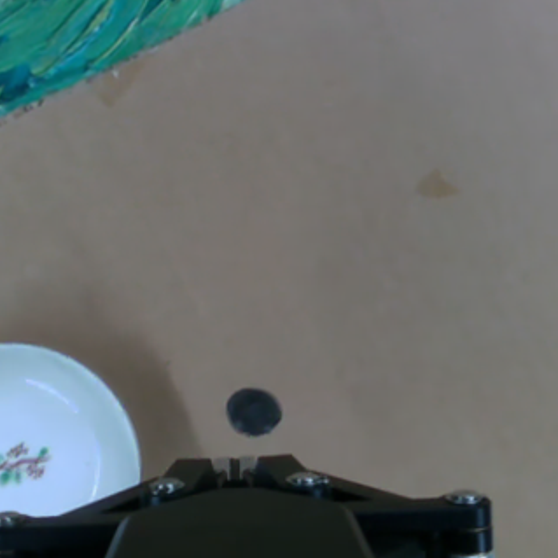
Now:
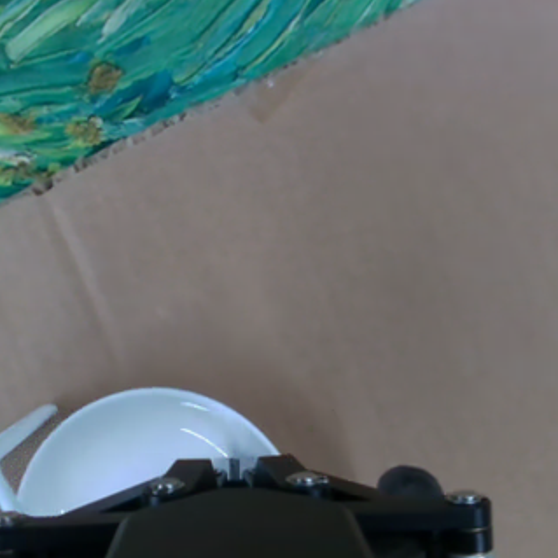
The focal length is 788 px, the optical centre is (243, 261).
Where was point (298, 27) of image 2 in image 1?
[137, 27]
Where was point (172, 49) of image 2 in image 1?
[29, 46]
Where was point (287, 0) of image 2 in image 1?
[126, 5]
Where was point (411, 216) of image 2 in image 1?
[237, 181]
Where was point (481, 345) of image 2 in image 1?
[298, 285]
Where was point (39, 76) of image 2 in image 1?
out of view
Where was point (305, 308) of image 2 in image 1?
[153, 262]
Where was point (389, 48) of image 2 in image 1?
[211, 43]
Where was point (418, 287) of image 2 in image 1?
[245, 240]
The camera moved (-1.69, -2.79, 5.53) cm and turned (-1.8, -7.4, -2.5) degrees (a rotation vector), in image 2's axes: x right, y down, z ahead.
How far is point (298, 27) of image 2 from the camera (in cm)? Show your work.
Match in image 1: (137, 27)
Lens distortion: small
Without the rotation = (137, 27) rotated by (1.8, 7.4, 2.5) degrees = (250, 0)
Shift in x = 250 - 298 = -48 px
Pixels from centre = 250 - 243 = 7 px
Depth = (focal length × move right - pixels from centre × move ahead) / shift = (788 × (-1.69) - 7 × 5.53) / (-48) = (-1331.72 - 38.71) / (-48) = -1370.43 / (-48) = 28.6 cm
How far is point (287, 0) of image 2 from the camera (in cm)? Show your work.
Match in image 1: (126, 5)
Lens distortion: small
Without the rotation = (126, 5) rotated by (1.8, 7.4, 2.5) degrees = (240, -23)
Shift in x = 240 - 287 = -47 px
Pixels from centre = 240 - 243 = -3 px
Depth = (focal length × move right - pixels from centre × move ahead) / shift = (788 × (-1.69) - (-3) × 5.53) / (-47) = (-1331.72 - (-16.59)) / (-47) = -1315.13 / (-47) = 28.0 cm
